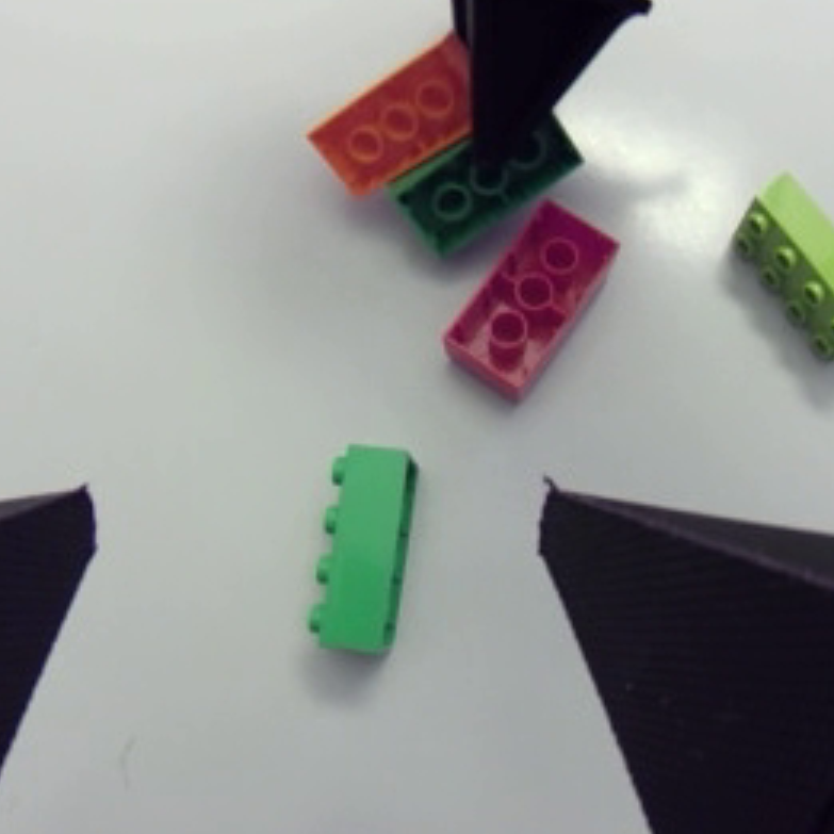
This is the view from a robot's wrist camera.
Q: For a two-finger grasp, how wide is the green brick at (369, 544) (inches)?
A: 0.9
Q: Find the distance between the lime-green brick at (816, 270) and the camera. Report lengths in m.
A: 0.201
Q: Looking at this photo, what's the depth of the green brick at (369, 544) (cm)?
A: 21.0
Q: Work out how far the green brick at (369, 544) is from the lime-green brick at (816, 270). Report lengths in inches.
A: 6.9
